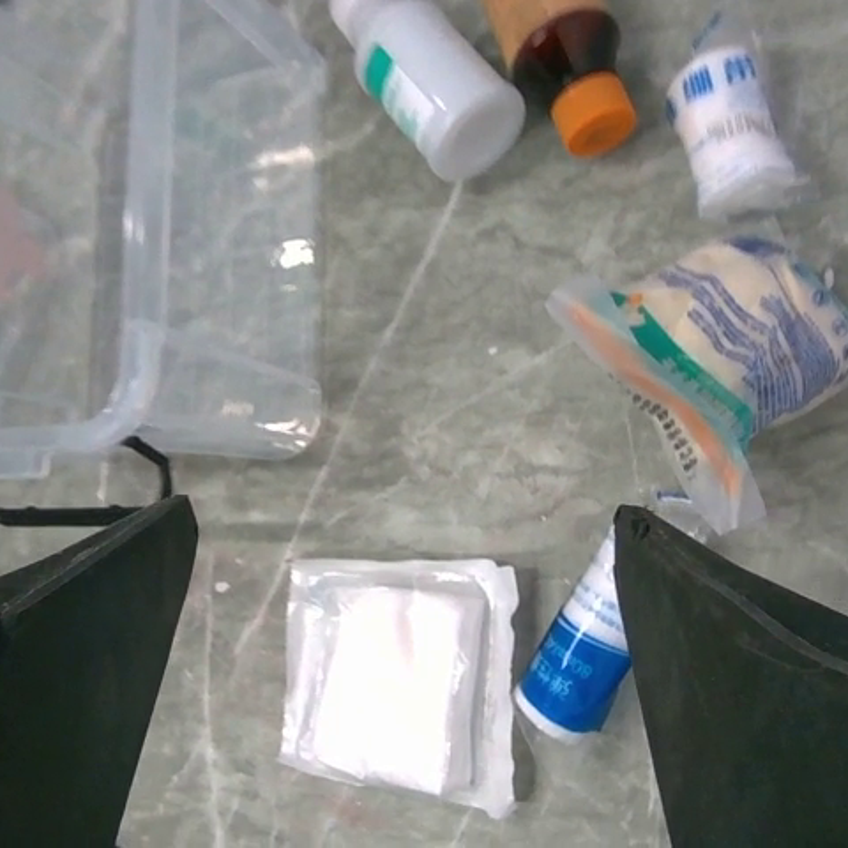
**Question:** With a reach of 300 millimeters from the fingertips, would the gripper be unable to touch the white bottle near x=453, y=105 without moving the arm?
**Answer:** no

**Question:** Moving the bandage packet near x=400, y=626 horizontally to reach the brown bottle near x=552, y=71: right or left?
**Answer:** right

**Question:** For the white bottle near x=453, y=105 to reach the bandage packet, which vertical direction in the image does it need to move?
**Answer:** down

